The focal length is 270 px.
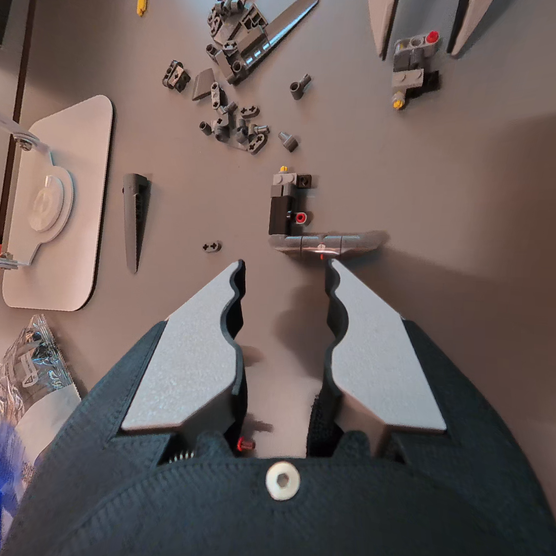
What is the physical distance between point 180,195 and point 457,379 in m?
0.23

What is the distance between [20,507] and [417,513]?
0.230 feet

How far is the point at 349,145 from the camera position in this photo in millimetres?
179

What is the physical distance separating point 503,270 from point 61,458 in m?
0.18

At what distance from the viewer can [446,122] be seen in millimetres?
156

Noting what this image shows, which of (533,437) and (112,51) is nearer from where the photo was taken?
(533,437)

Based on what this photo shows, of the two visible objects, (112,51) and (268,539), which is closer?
(268,539)

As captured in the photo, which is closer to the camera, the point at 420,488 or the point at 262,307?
the point at 420,488

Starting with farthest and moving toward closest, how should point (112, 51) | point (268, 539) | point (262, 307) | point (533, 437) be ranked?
1. point (112, 51)
2. point (262, 307)
3. point (533, 437)
4. point (268, 539)

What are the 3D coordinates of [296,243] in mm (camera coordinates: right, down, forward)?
(11, -20, 167)

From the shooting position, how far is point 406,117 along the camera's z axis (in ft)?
0.55

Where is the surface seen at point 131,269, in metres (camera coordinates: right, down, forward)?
(-0.130, -0.006, 0.246)

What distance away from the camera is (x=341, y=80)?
188mm

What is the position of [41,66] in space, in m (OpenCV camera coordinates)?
(-0.303, -0.270, 0.376)

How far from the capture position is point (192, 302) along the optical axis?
0.10 m

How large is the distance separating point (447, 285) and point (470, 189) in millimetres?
53

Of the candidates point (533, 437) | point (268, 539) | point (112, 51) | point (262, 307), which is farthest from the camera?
point (112, 51)

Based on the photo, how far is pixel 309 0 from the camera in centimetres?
20.6

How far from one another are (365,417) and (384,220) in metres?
0.13

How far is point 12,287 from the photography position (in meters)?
0.33

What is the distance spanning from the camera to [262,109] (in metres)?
0.21

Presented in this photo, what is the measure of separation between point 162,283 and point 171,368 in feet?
0.56

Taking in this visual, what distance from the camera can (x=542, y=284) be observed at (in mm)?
126
